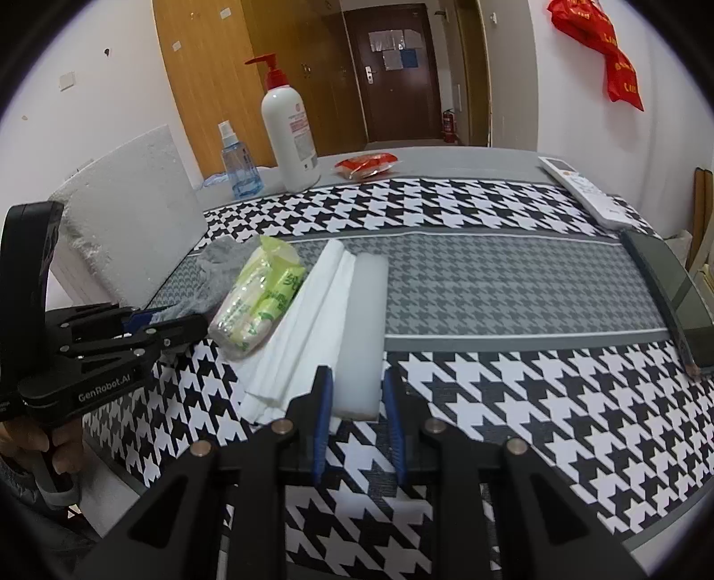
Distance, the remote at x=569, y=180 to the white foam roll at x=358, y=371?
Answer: 33.2cm
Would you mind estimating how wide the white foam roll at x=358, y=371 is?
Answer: 2.2cm
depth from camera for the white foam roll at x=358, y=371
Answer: 12.6cm
